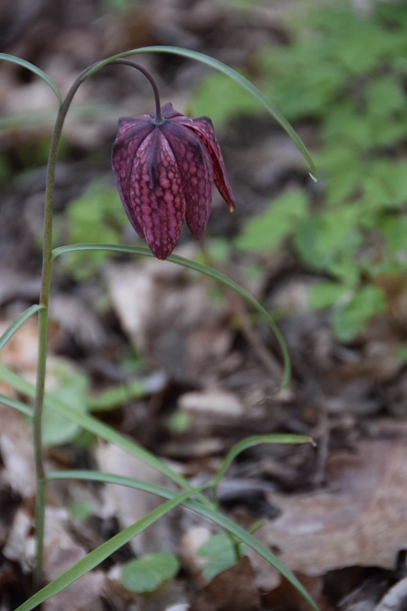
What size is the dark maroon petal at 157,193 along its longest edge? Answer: ~34 mm
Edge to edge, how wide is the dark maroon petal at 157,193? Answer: ~14 mm
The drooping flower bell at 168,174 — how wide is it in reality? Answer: ~29 mm
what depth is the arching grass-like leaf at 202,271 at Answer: ~247 mm
